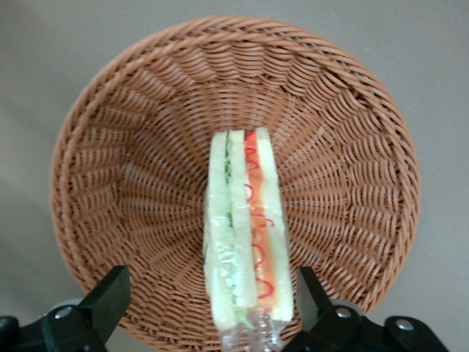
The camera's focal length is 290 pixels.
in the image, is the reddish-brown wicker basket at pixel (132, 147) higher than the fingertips Yes.
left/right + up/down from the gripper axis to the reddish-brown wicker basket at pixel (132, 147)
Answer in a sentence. Move the gripper 8.3 cm left and 6.5 cm up.
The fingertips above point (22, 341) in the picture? Yes.
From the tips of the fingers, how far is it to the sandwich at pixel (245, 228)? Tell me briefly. Something like 3.6 cm.
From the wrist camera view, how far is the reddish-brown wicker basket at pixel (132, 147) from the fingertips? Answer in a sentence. Distance is 15.2 cm.
